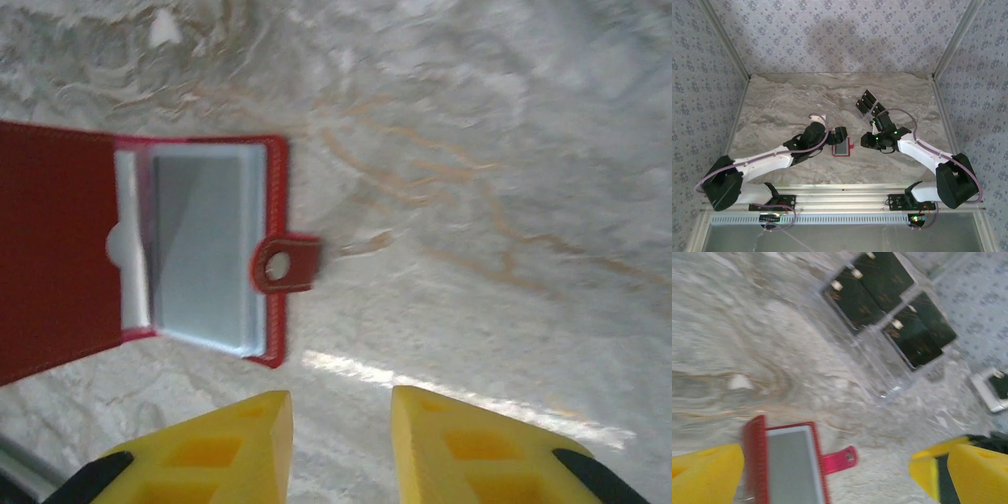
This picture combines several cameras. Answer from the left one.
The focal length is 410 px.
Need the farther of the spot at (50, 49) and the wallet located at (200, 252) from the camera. the spot at (50, 49)
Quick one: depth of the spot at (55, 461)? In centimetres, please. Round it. 31 centimetres
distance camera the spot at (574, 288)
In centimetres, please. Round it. 13 centimetres
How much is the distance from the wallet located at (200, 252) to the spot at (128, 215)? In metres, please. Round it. 0.04 metres
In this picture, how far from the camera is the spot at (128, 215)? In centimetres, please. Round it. 20 centimetres
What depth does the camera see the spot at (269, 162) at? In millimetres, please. 174 millimetres
